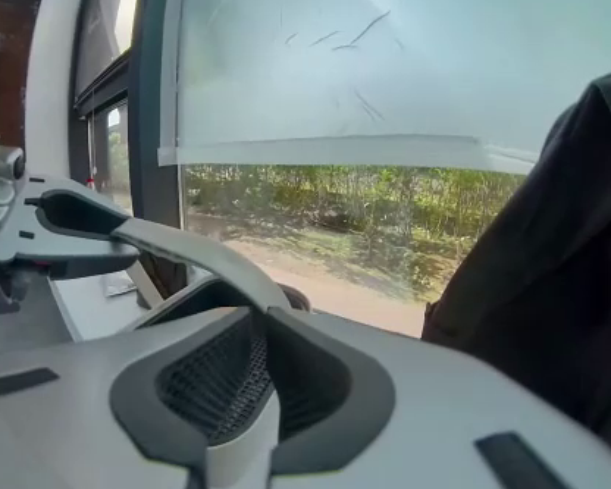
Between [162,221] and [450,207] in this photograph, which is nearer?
[450,207]

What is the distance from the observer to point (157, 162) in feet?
1.54

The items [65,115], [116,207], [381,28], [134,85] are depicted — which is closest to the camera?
[116,207]

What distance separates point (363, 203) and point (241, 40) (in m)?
0.43

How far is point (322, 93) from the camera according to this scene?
13.05 inches

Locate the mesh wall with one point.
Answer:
[216, 379]

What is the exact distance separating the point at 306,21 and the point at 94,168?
129.6 cm

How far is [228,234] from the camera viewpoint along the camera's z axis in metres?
0.54

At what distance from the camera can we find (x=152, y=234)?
5.85 inches

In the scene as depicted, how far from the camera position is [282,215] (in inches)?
18.17

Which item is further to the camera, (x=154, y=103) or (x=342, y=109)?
(x=154, y=103)

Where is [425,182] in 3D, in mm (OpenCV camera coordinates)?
(195, -92, 340)

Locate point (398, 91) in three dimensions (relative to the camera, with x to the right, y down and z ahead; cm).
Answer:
(15.5, -22.6, 29.1)

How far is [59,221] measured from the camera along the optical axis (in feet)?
0.39

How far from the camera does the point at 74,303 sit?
39.8cm

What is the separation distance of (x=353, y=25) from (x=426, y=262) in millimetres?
421

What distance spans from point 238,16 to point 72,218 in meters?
0.53

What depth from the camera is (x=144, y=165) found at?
1.439 feet
